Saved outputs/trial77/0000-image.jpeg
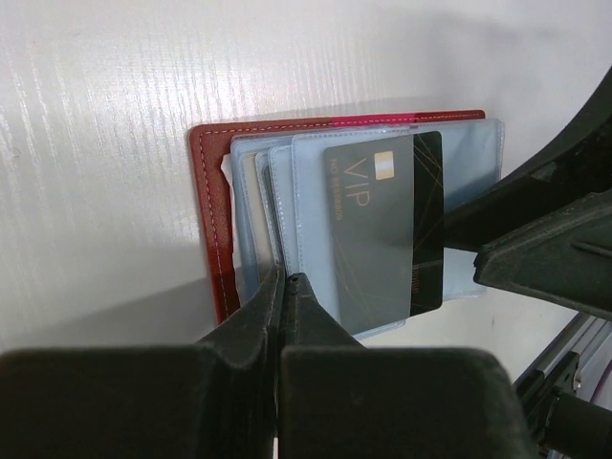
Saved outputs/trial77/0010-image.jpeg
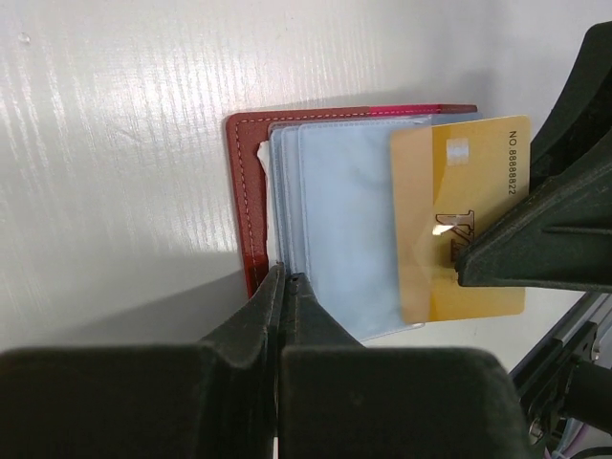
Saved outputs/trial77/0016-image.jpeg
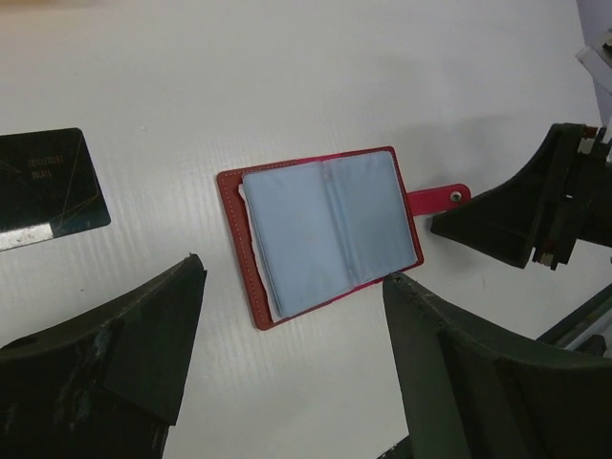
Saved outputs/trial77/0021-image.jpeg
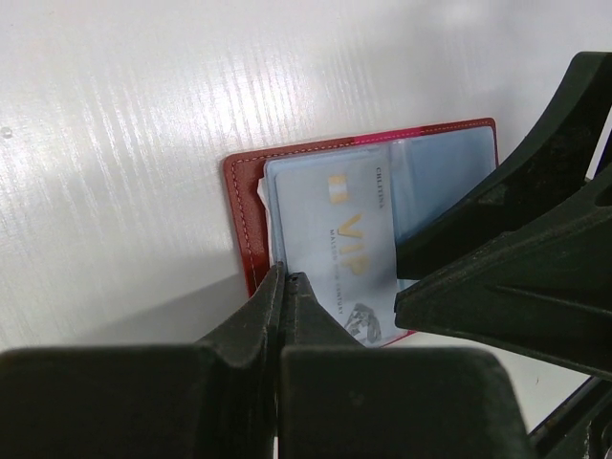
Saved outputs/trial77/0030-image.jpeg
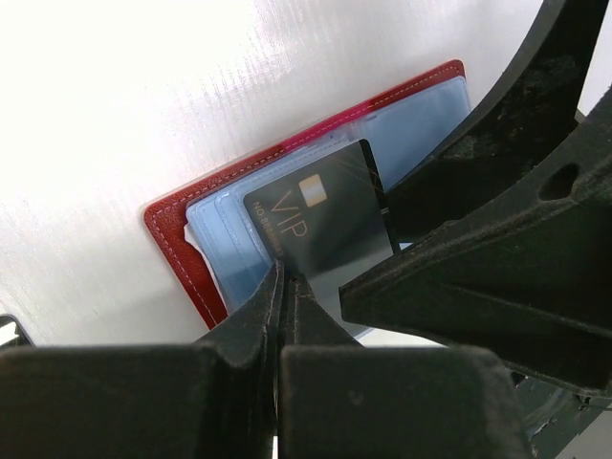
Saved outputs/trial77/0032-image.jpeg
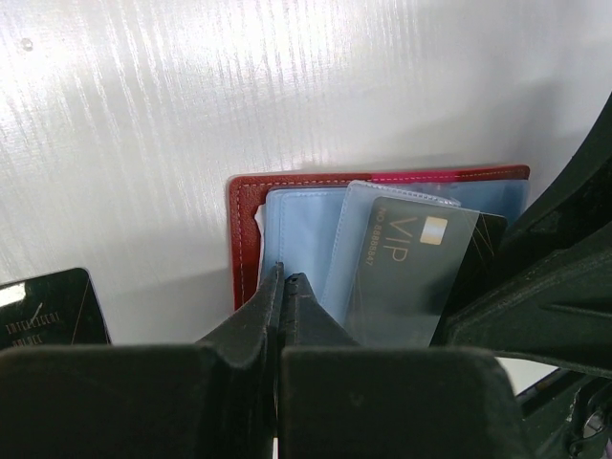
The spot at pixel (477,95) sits 7.1 in from the camera.
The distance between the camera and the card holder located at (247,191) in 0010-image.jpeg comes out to 5.5 in.
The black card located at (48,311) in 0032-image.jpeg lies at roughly 4.9 in from the camera.
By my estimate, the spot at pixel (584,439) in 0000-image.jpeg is 14.7 in from the camera.
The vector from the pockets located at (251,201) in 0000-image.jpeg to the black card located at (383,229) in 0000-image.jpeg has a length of 2.3 in.
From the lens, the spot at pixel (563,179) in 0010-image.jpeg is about 5.4 in away.
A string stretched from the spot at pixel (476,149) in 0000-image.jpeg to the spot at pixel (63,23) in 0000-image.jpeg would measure 6.7 in.
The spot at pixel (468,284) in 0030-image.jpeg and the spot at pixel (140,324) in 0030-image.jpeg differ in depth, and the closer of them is the spot at pixel (468,284) in 0030-image.jpeg.
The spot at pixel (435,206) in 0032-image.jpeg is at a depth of 5.6 in.
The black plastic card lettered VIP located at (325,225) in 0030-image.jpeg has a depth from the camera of 6.0 in.
